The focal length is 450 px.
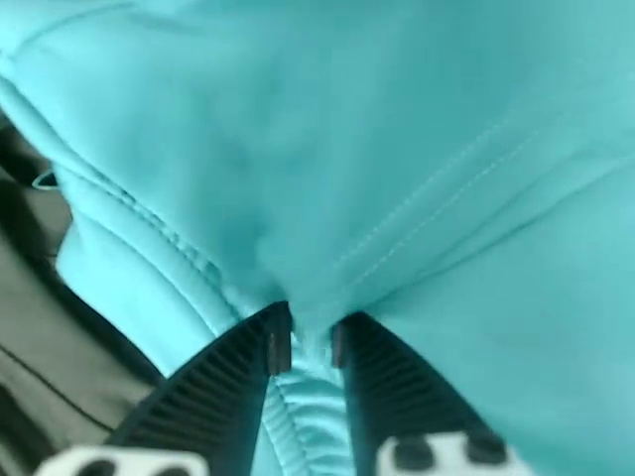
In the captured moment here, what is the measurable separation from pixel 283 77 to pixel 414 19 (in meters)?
0.031

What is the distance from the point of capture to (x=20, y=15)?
0.320 feet

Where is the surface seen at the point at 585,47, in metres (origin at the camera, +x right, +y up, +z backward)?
(0.060, 0.043, -0.100)

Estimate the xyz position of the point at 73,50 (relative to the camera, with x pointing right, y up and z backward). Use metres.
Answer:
(-0.054, 0.042, -0.100)

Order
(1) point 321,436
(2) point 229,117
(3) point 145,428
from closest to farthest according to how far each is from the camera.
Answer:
(3) point 145,428 < (2) point 229,117 < (1) point 321,436

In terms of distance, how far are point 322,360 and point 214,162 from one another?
60 millimetres

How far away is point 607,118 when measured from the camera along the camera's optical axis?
0.346ft

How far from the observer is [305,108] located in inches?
4.11

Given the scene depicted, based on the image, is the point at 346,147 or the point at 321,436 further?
the point at 321,436

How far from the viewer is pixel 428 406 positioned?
87 millimetres

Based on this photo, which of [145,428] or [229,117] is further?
[229,117]

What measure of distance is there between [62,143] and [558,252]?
12.4 cm

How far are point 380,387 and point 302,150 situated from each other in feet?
0.187

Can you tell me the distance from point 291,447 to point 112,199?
0.088m

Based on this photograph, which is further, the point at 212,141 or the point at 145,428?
the point at 212,141

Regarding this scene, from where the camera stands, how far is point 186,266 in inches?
4.56

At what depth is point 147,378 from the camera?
12.5cm

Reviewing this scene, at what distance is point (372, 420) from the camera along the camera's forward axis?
86 mm

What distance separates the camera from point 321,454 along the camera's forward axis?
0.135m

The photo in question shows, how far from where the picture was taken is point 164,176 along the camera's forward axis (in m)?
0.109

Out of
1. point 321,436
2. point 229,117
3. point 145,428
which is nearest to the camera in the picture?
point 145,428

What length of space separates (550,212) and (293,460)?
102 millimetres

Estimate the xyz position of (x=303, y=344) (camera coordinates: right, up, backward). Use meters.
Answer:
(-0.004, -0.029, -0.123)
